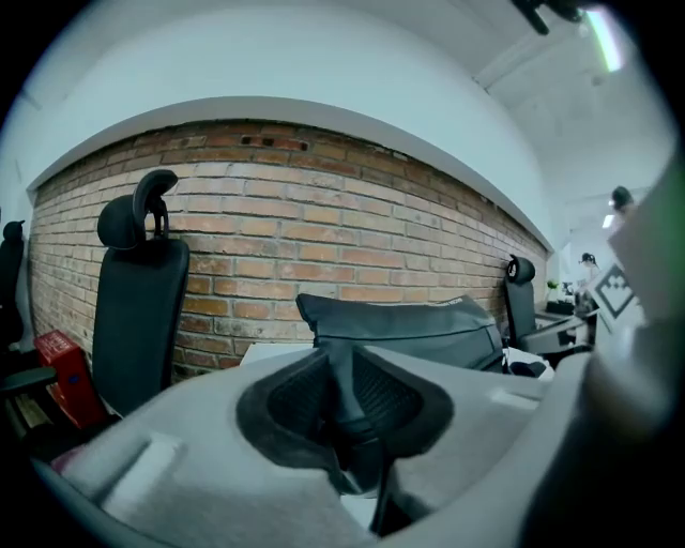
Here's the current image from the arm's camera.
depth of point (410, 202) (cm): 54
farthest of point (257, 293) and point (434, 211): point (434, 211)
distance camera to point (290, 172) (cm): 42
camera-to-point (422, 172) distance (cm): 55
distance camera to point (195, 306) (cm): 36
